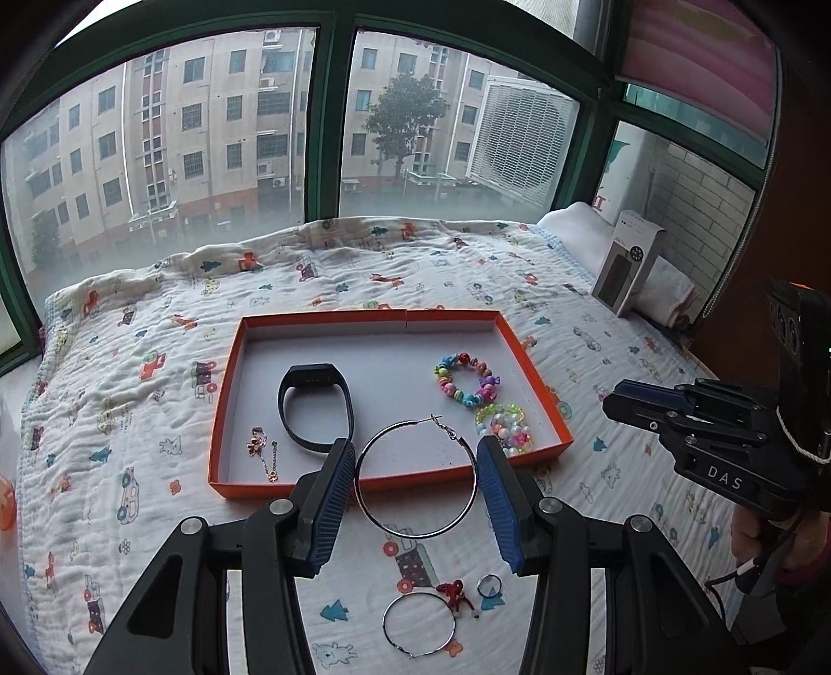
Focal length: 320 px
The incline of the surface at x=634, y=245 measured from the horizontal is 88 deg.
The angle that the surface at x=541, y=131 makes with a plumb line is 1 deg.
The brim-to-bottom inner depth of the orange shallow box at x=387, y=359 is 2.6 cm.
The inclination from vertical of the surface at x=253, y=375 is 88 deg.
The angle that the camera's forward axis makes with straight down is 49 deg.
